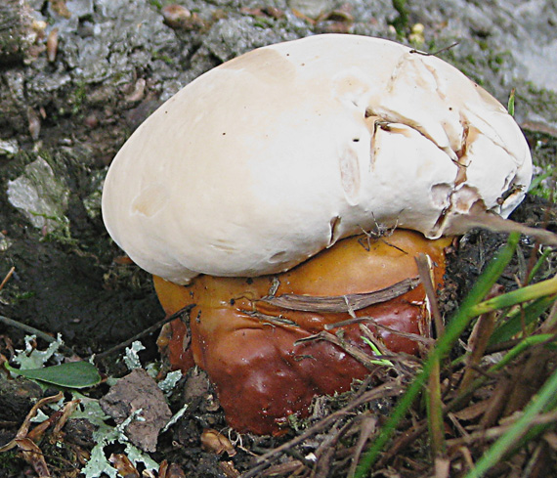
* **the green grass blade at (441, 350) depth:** 14.8 cm
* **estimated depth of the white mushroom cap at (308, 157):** 18.7 cm
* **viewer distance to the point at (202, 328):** 21.8 cm
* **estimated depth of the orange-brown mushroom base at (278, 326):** 20.8 cm
